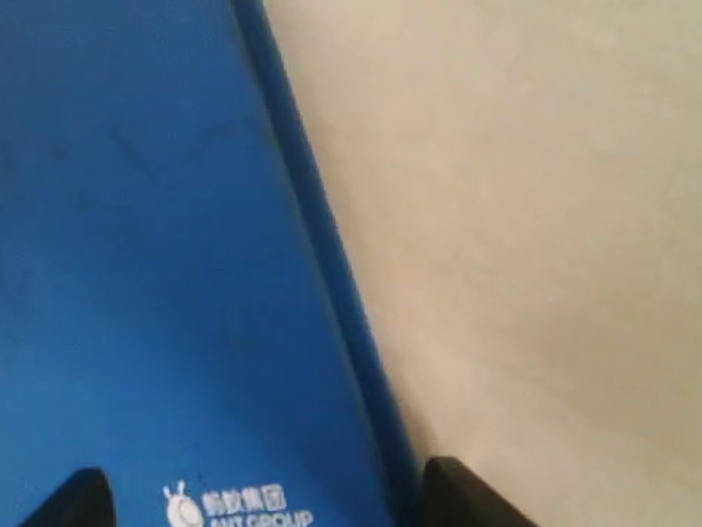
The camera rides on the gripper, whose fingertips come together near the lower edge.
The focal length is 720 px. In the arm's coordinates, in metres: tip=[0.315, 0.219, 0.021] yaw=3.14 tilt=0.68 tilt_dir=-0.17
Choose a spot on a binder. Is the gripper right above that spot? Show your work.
Binder: at (84, 295)
Spot straight below the gripper: (287, 495)
Offset right in the picture ≈ -0.052 m
Offset up in the picture ≈ 0.028 m
Picture right, in the arm's axes = (cos(yaw), sin(yaw)) = (cos(3.14), sin(3.14)) = (-1.000, 0.002)
Picture up, in the arm's axes = (-sin(yaw), cos(yaw)) = (-0.002, -1.000)
Move = offset right × picture right + offset up × picture up = -0.052 × (-1.000, 0.002) + 0.028 × (-0.002, -1.000) = (0.052, -0.028) m
Target = tip + move = (0.315, 0.219) + (0.052, -0.028) = (0.367, 0.191) m
Length of the move = √(0.052² + (-0.028)²) = 0.059 m
Lined up (within 0.02 m)? 0.059 ≥ 0.02, so no
